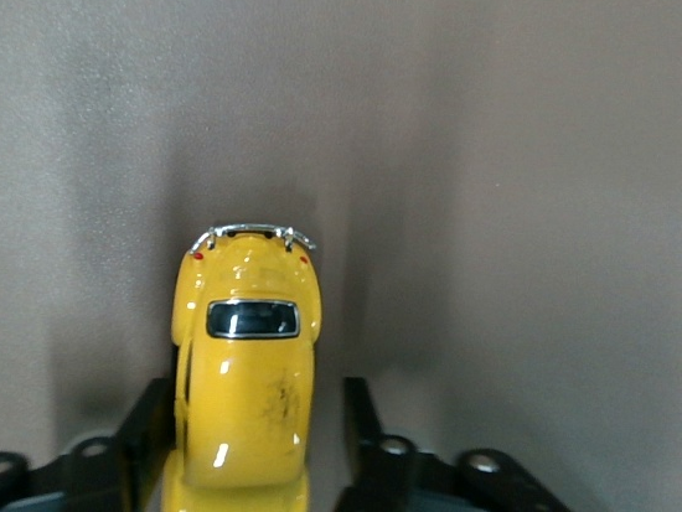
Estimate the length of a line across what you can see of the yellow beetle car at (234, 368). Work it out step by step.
Real size ~ 3.9 cm
Edge pixels: (178, 366), (313, 373)
Apparent size = sqrt((313 - 178)**2 + (373 - 366)**2) = 135 px
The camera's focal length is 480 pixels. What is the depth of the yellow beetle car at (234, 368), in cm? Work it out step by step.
Depth = focal length * real size / apparent size = 480 * 3.9 / 135 = 13.9 cm
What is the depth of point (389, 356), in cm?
17.4
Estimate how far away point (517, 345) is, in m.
0.183
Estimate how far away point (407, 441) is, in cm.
11.4
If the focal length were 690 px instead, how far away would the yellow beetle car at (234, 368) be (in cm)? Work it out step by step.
Depth = focal length * real size / apparent size = 690 * 3.9 / 135 = 19.9 cm
